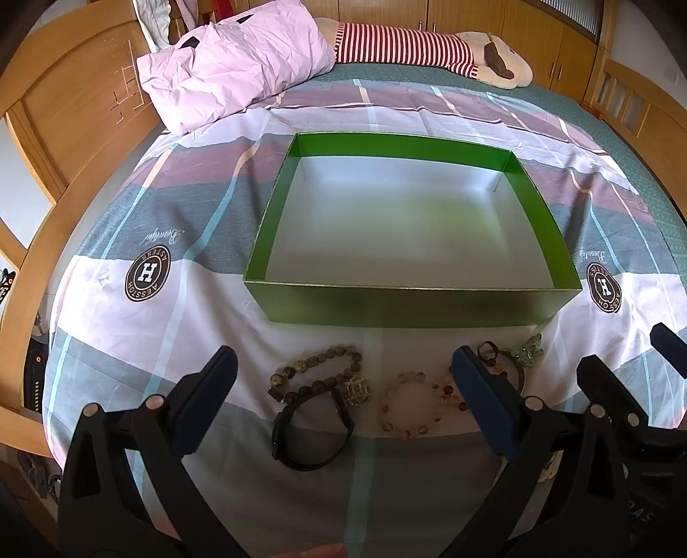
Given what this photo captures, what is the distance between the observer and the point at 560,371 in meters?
0.189

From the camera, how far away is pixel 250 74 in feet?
1.519

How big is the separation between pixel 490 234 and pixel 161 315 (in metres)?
0.395

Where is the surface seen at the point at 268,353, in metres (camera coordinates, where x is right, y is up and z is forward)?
(-0.066, -0.070, 0.220)

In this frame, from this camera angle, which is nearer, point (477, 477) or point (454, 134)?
point (477, 477)

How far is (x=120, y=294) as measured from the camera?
0.838 ft

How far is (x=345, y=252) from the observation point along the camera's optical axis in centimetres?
27.5

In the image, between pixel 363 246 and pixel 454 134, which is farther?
pixel 454 134

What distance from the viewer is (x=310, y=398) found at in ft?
0.651

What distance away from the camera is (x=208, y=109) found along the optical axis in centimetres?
45.3

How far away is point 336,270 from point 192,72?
0.637m

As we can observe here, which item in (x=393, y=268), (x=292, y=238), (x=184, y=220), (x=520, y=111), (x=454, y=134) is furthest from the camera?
(x=520, y=111)

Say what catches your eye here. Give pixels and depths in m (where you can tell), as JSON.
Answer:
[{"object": "empty green box", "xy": [412, 307], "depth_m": 0.188}, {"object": "pink pillow", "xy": [232, 60], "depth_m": 0.427}, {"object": "black band watch", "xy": [311, 432]}, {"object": "green charm", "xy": [526, 352], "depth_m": 0.201}, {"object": "clear bead bracelet", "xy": [419, 406]}, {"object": "brown bead bracelet", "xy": [316, 371]}]

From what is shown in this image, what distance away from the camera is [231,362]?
0.097m

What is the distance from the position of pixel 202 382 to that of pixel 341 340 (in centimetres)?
15.8

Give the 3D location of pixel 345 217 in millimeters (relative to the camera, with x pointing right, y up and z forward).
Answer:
(2, 65, 302)

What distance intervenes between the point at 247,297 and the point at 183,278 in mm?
88

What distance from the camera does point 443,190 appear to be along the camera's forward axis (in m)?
0.326
